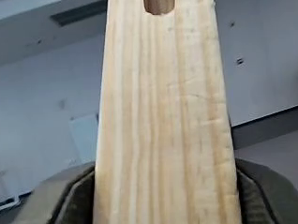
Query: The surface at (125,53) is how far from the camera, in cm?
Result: 10.2 cm
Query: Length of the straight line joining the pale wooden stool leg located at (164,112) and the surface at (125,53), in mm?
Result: 27 mm
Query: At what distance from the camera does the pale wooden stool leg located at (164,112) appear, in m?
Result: 0.089 m
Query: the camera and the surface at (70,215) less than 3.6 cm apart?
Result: no
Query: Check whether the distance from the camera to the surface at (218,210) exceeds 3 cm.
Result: yes
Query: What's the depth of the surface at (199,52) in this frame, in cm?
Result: 9.8 cm
